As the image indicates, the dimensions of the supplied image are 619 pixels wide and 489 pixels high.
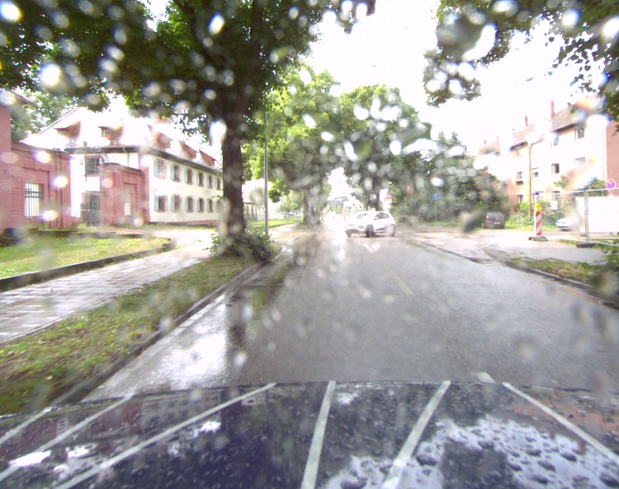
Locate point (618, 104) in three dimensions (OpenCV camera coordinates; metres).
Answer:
(5.74, -2.58, 5.66)

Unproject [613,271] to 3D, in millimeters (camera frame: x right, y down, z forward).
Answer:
(5708, 500, 6008)

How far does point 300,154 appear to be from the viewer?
29.4m

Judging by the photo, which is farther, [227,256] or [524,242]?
[524,242]

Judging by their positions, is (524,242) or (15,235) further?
(15,235)

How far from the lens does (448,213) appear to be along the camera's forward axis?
34586mm

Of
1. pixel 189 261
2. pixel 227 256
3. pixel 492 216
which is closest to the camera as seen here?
pixel 227 256

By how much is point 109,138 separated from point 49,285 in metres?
25.0

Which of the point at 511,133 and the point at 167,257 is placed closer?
the point at 167,257

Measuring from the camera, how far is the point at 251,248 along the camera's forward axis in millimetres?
10272

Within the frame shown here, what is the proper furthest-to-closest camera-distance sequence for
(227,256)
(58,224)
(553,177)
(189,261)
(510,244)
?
(553,177) > (58,224) > (510,244) > (189,261) > (227,256)

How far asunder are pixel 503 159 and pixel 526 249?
1415 inches

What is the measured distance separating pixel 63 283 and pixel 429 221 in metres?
30.7

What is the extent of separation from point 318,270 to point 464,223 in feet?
85.6

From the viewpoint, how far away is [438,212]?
33937 mm

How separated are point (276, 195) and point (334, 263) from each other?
37.6 m

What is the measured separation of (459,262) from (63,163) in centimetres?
2165

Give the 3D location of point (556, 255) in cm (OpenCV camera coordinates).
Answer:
(803, 34, 1048)

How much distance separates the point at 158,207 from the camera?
30.1m

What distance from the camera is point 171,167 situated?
1280 inches

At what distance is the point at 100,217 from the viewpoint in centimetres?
2489

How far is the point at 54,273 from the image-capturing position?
853 centimetres

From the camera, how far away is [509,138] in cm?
4363
